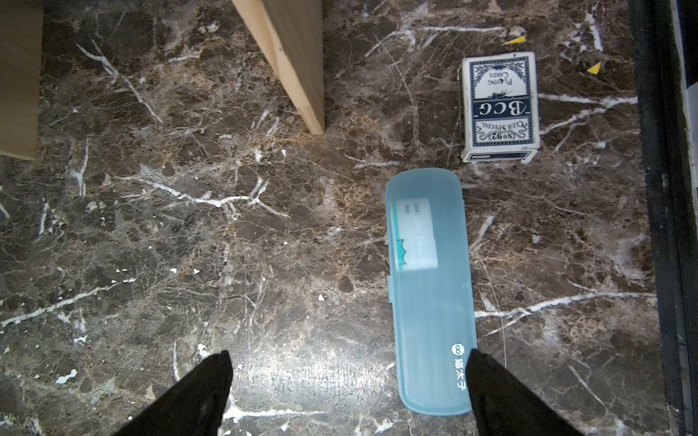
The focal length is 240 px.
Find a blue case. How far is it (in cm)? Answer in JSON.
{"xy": [430, 286], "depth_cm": 23.4}
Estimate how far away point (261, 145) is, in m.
0.28
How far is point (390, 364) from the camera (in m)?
0.25
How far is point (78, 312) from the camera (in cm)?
30.0
